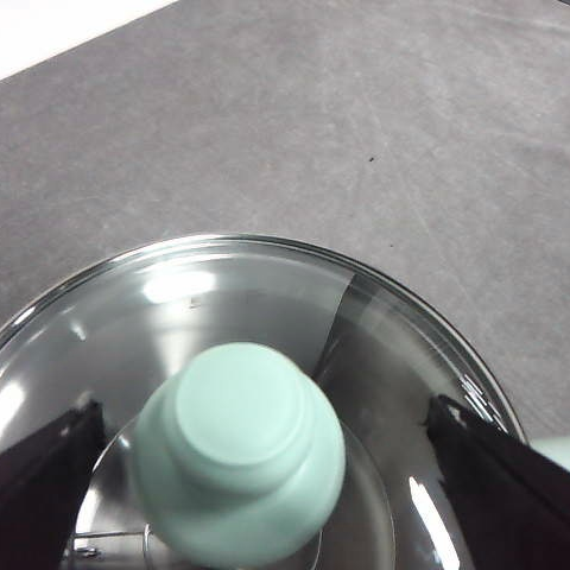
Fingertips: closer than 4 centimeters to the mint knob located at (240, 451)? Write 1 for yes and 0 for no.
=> 1
